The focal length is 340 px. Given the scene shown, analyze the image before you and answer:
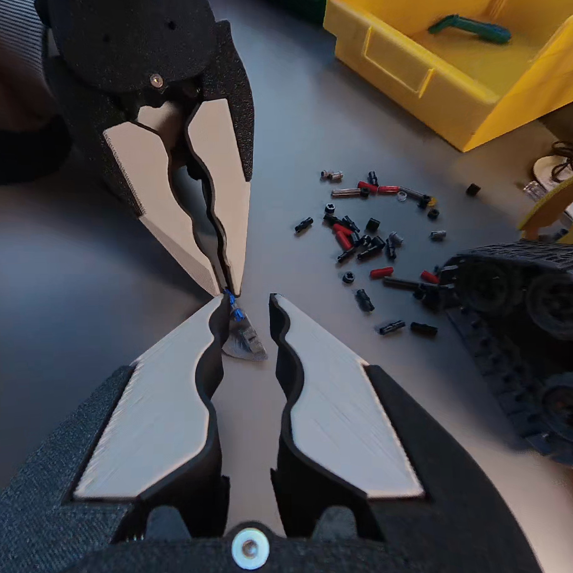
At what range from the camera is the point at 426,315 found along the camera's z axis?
23.3 centimetres

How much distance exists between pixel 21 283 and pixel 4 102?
133mm

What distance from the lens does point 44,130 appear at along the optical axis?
259mm

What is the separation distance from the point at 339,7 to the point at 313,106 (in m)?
0.092

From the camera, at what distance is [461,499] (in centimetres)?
6.1

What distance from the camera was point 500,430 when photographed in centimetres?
19.3

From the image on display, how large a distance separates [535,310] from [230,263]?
0.542 ft

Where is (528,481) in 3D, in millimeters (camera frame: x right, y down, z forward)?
(126, 106, 178)

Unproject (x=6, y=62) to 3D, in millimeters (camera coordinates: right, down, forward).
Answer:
(-176, -135, 212)

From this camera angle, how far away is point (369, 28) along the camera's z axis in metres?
0.349

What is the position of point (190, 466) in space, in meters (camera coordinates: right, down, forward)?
(-0.020, 0.037, 0.061)

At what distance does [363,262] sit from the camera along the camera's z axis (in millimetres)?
251

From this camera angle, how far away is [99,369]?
17.3 cm

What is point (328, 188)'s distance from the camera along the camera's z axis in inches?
11.49

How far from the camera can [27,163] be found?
0.242m
